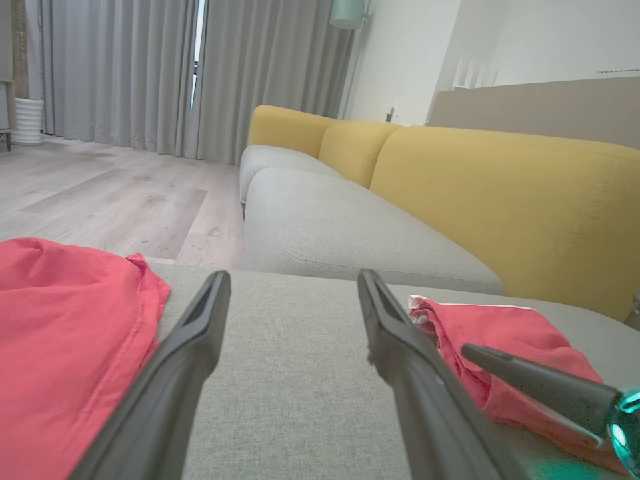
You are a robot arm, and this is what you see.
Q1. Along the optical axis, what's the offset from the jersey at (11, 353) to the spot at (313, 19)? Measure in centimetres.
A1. The spot at (313, 19) sits 306 cm further back.

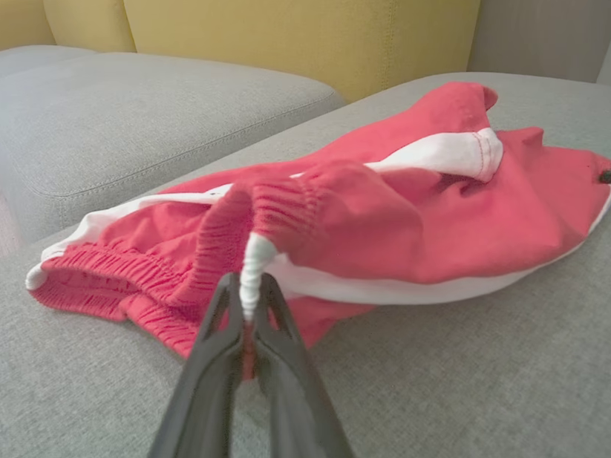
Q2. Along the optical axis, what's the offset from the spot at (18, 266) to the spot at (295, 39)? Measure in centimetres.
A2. The spot at (295, 39) sits 55 cm further back.

